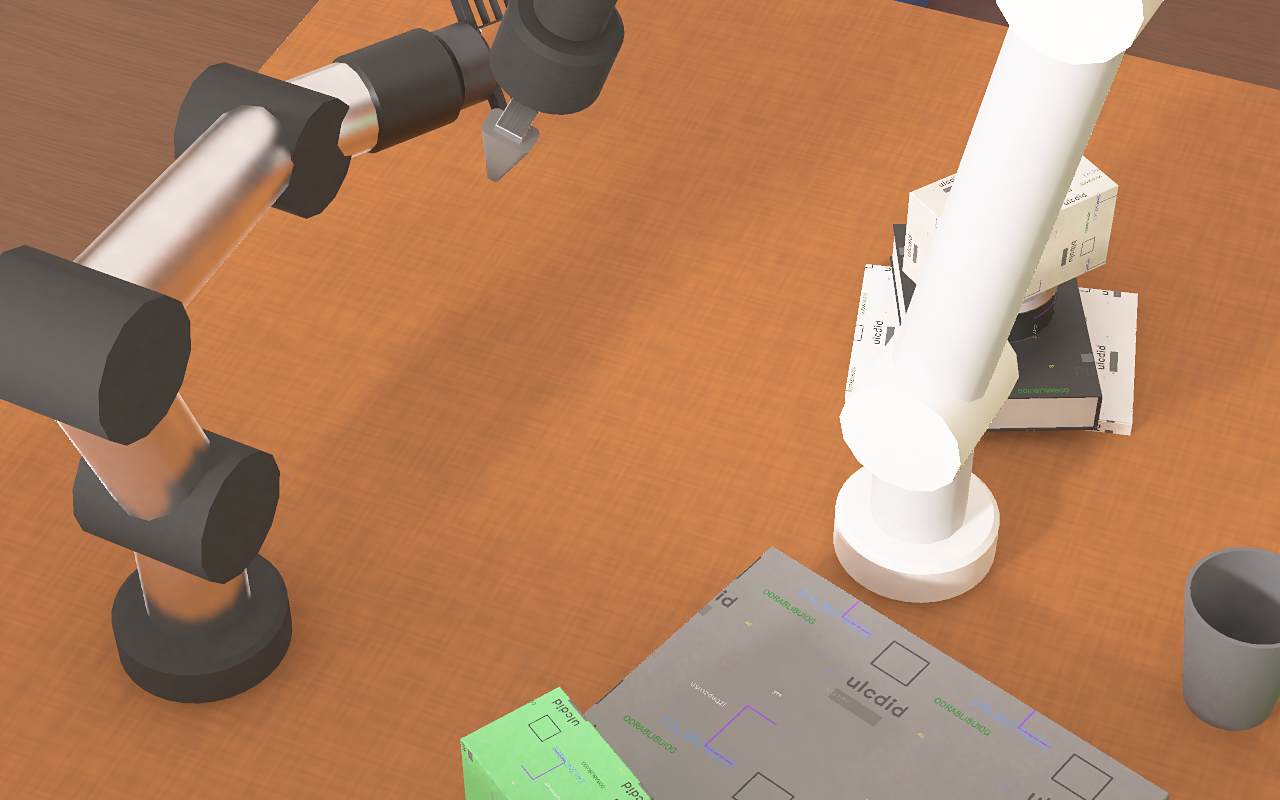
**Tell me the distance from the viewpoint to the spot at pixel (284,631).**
1.55 meters

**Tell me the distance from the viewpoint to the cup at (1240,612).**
1.53 meters

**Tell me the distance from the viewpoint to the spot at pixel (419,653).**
1.56 meters

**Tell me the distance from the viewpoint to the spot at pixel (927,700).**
1.46 meters

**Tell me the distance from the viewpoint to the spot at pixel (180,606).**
1.50 meters

